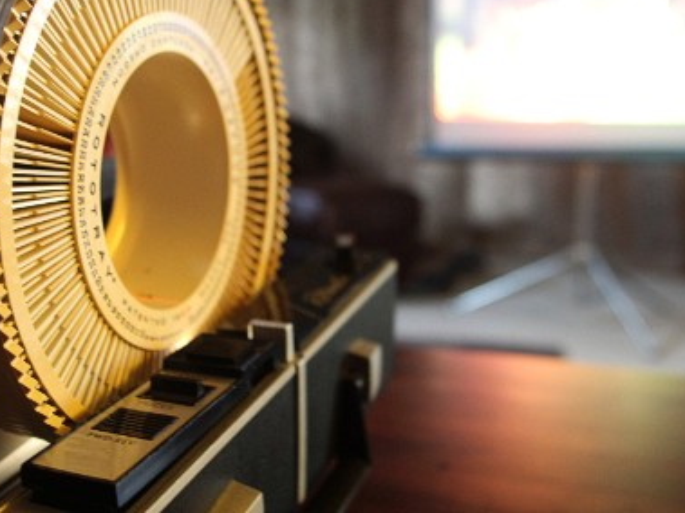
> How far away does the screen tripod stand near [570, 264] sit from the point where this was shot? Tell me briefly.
It's roughly 4.19 meters from the lens.
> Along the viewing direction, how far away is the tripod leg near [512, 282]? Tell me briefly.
Close to 4.23 meters.
